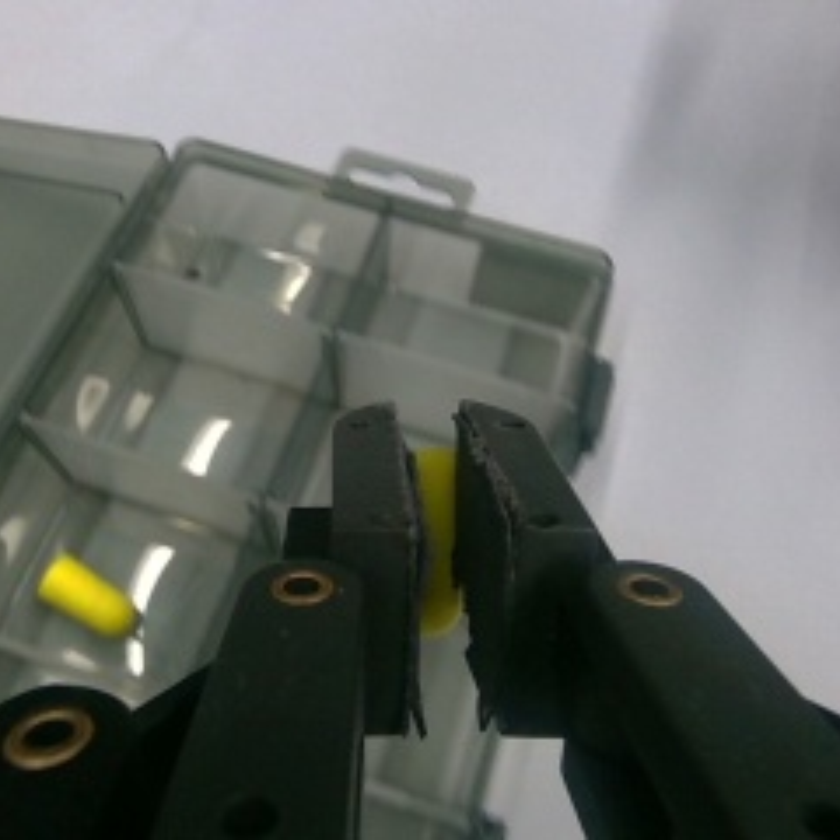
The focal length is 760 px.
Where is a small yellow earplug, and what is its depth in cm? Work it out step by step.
Position in the image: (75, 589)
Edges: (45, 571), (135, 625)
Size in pixels = sqrt((135 - 45)^2 + (625 - 571)^2) = 105 px
Actual size: about 2.7 cm
Distance = focal length * actual size / size in pixels = 760 * 2.7 / 105 = 19.5 cm
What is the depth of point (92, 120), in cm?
28.5
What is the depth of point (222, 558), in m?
0.212
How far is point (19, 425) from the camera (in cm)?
18.6
